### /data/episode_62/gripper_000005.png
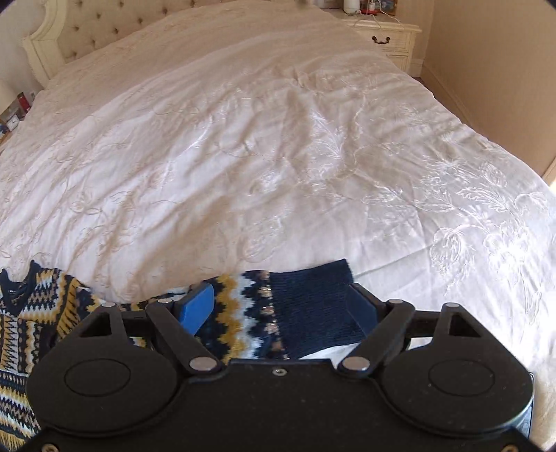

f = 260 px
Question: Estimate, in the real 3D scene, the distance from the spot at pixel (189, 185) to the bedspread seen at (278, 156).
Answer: It's about 14.2cm.

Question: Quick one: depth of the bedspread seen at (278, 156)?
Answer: Somewhere near 38.3cm.

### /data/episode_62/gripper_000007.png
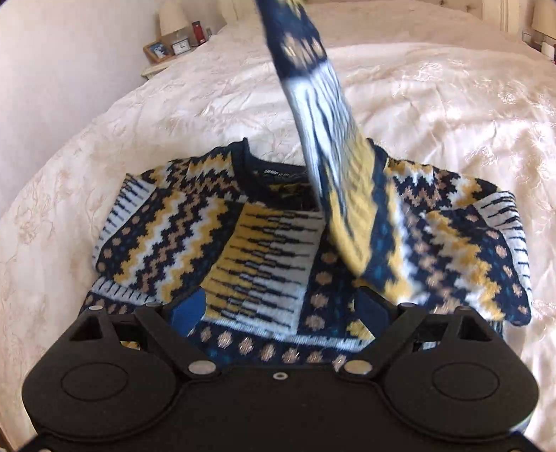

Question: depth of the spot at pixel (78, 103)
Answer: I'd estimate 104.1cm.

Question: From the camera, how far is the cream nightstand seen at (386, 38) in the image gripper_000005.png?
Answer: That's 103.0cm.

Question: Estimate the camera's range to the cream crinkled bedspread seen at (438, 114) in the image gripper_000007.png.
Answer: Depth: 29.5cm.

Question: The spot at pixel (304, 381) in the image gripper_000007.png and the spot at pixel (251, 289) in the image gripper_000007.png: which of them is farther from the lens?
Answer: That's the spot at pixel (251, 289) in the image gripper_000007.png.

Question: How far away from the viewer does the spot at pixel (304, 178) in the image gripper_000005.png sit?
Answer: Around 34.2cm.

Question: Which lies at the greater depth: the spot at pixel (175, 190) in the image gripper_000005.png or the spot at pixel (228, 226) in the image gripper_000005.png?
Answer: The spot at pixel (175, 190) in the image gripper_000005.png is further.

